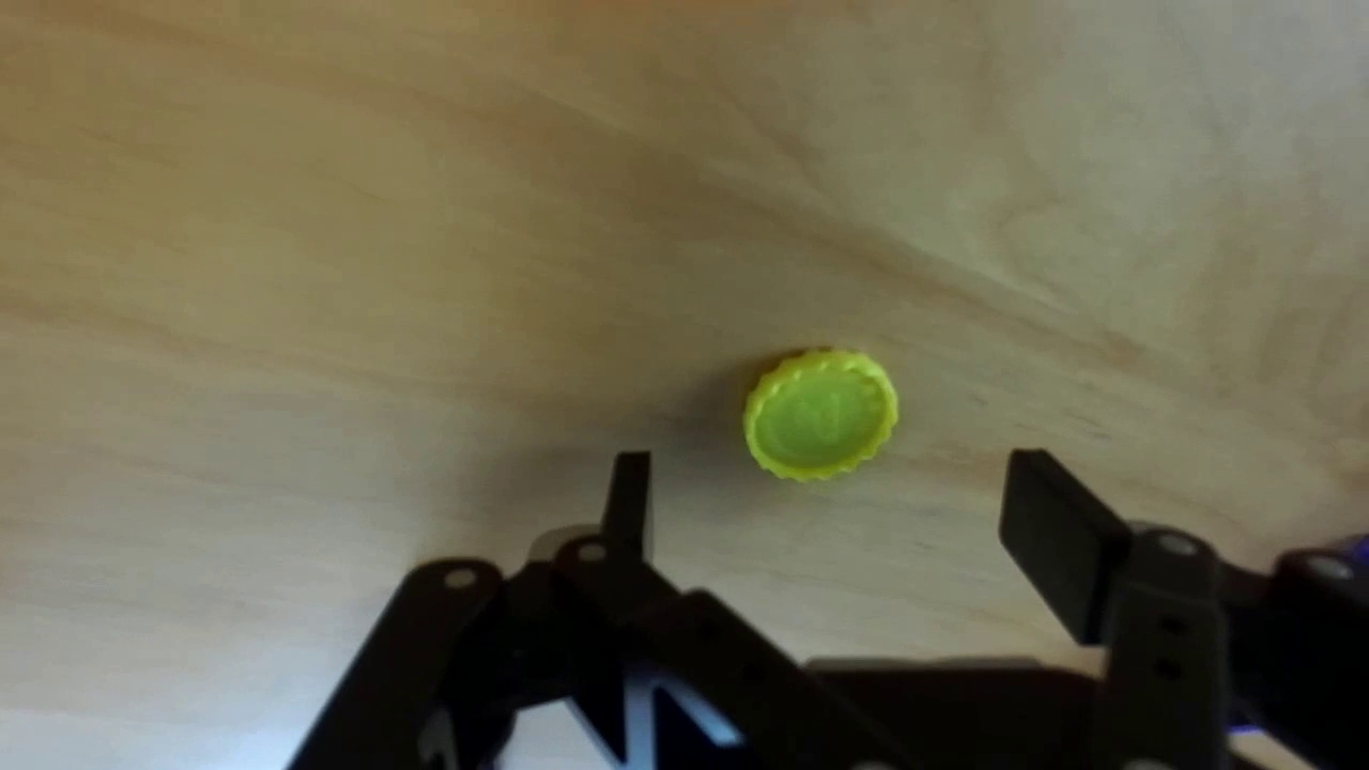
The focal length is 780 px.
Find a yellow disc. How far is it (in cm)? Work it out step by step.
Location: (819, 418)
Endpoints: (747, 439), (893, 388)
Span in the image = √((893 - 747)² + (439 - 388)²) = 155 px
Real span ≈ 3.1 cm
Distance = focal length · real span / span in the image = 780 · 3.1 / 155 = 15.6 cm
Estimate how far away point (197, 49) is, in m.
0.11
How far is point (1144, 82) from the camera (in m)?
0.13
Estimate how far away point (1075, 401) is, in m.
0.17
